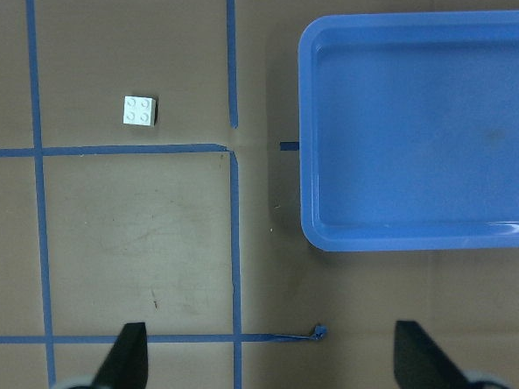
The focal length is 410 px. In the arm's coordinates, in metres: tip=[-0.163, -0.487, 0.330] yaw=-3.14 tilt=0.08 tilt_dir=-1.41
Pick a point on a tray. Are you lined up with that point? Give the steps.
Tray: at (409, 95)
Going straight down, the gripper lands at: (257, 216)
Gap right in the image ≈ 0.181 m
Gap up in the image ≈ 0.143 m
Image right, in the arm's axes = (cos(yaw), sin(yaw)) = (cos(-3.14), sin(-3.14)) = (-1.000, -0.002)
Image up, in the arm's axes = (-sin(yaw), cos(yaw)) = (0.002, -1.000)
Move = gap right × image right + gap up × image up = 0.181 × (-1.000, -0.002) + 0.143 × (0.002, -1.000) = (-0.181, -0.143) m
New position = tip + move = (-0.163, -0.487) + (-0.181, -0.143) = (-0.344, -0.630) m
Length of the move = √((-0.181)² + (-0.143)²) = 0.231 m
Lined up (within 0.02 m)? 0.231 ≥ 0.02, so no
